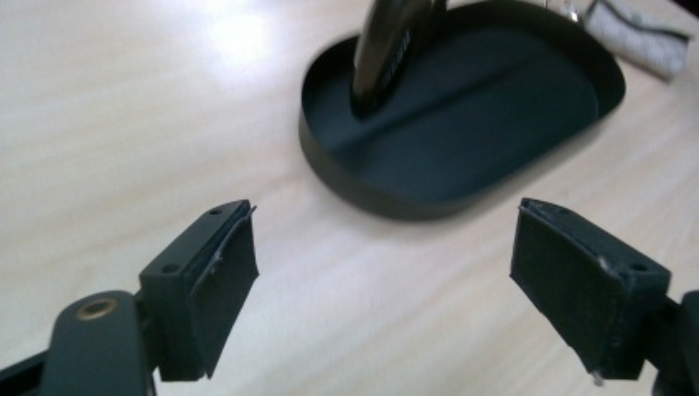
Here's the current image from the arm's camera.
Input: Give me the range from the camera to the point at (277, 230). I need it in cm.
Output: It's about 21.4 cm away.
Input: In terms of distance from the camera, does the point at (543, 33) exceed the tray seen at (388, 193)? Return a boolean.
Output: True
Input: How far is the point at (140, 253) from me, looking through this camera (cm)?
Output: The point at (140, 253) sits about 19.5 cm away.
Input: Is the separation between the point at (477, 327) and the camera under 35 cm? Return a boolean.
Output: True
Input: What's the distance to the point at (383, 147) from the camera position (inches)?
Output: Around 10.2 in.
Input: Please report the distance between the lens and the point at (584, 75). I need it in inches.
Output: It's roughly 13.3 in from the lens.
